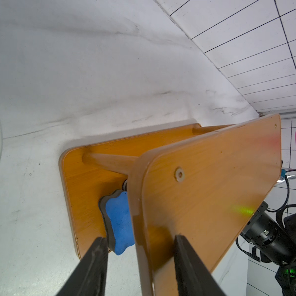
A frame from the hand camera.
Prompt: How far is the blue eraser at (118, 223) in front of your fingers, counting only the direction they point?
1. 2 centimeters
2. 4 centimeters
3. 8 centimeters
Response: 3

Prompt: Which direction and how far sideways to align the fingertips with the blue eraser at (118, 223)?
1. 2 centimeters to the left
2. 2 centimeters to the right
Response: 1

